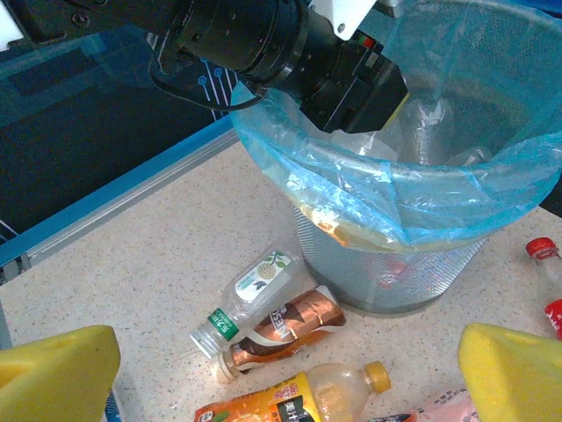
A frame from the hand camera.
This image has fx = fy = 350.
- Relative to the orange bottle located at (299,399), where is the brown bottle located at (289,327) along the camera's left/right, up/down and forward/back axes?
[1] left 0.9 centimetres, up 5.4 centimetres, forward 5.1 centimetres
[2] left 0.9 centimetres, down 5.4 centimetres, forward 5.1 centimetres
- [1] left 0.9 centimetres, up 5.4 centimetres, forward 5.1 centimetres
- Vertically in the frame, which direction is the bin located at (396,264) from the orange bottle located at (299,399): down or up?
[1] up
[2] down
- [1] up
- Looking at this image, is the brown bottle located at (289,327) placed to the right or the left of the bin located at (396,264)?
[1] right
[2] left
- [2] left
